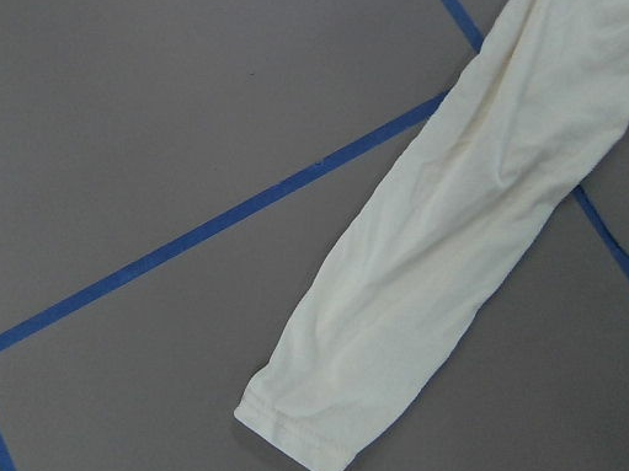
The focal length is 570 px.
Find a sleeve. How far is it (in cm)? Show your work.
Position in the image: (537, 108)
Edges: (410, 145), (537, 234)
Size in the image = √((537 − 410)² + (234 − 145)²) = 155 px
Actual size ≈ 9.6 cm
Distance from the camera = focal length × actual size ÷ size in the image = 570 × 9.6 ÷ 155 = 35.3 cm
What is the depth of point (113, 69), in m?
0.398
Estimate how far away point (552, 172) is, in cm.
35.9
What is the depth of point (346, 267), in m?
0.360
